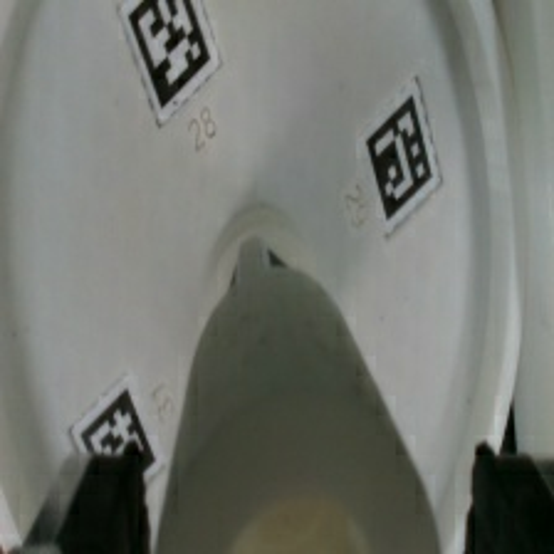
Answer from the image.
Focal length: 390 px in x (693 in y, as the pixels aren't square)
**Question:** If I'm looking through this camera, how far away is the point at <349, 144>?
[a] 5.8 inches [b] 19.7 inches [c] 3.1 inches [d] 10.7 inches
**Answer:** [a] 5.8 inches

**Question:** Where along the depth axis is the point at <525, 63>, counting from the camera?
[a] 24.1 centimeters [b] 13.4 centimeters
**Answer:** [b] 13.4 centimeters

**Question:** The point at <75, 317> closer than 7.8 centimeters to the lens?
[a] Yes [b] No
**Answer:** [b] No

